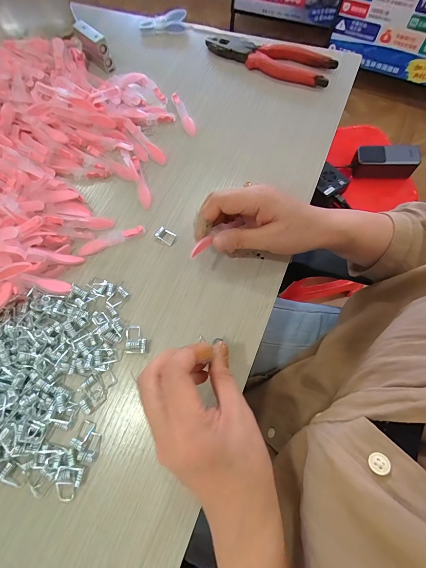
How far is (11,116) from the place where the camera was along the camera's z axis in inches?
14.75

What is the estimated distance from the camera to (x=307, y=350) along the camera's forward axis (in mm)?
350

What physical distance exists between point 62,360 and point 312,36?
7.202ft

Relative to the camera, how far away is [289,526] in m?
0.245

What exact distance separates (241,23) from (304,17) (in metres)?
0.414

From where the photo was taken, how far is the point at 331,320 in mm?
374

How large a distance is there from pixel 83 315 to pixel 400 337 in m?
0.287

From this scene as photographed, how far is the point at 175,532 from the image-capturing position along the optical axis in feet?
0.735

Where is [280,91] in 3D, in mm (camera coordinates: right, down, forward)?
(93, -264, 375)

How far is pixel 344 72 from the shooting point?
367mm

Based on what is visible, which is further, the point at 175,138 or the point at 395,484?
the point at 175,138

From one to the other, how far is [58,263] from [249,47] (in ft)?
1.284

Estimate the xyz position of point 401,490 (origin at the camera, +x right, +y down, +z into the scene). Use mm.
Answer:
(104, 115, 152)

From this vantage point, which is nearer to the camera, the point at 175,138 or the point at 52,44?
the point at 175,138

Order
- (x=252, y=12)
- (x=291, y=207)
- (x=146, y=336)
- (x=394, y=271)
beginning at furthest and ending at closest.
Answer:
1. (x=252, y=12)
2. (x=394, y=271)
3. (x=146, y=336)
4. (x=291, y=207)

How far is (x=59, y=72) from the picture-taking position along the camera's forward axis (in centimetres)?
39.3

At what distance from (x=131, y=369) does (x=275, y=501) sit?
16.1 centimetres

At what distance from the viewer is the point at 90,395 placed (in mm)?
260

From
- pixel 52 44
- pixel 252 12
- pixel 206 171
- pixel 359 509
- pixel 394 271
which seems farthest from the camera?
pixel 252 12

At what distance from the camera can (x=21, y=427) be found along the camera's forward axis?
0.804 feet

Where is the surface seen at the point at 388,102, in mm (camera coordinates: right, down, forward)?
(864, -896, 1347)

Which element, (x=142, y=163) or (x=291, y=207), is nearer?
(x=291, y=207)

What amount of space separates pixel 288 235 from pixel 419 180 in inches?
53.06
